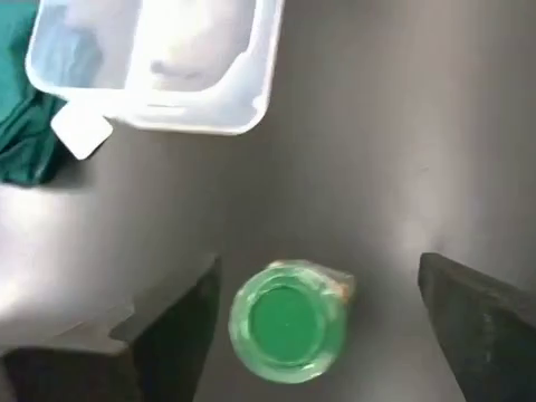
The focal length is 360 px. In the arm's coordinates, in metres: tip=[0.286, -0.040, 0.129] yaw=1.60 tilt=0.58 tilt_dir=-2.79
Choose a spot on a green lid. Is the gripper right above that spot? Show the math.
Green lid: at (287, 323)
Spot straight below the gripper: (346, 272)
Gap right in the picture ≈ -0.017 m
Gap up in the picture ≈ -0.021 m
Picture right, in the arm's axes = (cos(yaw), sin(yaw)) = (cos(1.60), sin(1.60)) = (-0.029, 1.000)
Picture up, in the arm's axes = (-sin(yaw), cos(yaw)) = (-1.000, -0.029)
Move = gap right × picture right + gap up × picture up = -0.017 × (-0.029, 1.000) + (-0.021) × (-1.000, -0.029) = (0.021, -0.016) m
Target = tip + move = (0.286, -0.040) + (0.021, -0.016) = (0.307, -0.056) m
Distance to move = √(0.021² + (-0.016)²) = 0.026 m
Lined up (within 0.02 m)? 0.026 ≥ 0.02, so no
